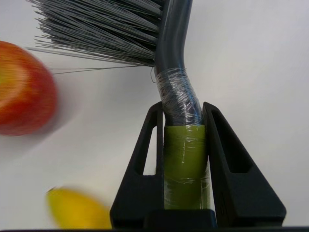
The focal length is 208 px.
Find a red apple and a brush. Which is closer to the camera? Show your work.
Red apple: at (2, 87), depth: about 16.0 cm
Brush: at (185, 164), depth: about 10.4 cm
Comparison: 10.4 < 16.0
Closer: brush
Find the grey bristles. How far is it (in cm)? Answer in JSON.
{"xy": [105, 32], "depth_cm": 12.5}
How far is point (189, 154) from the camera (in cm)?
10.5
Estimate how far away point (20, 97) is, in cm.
16.4
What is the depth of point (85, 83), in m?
0.235
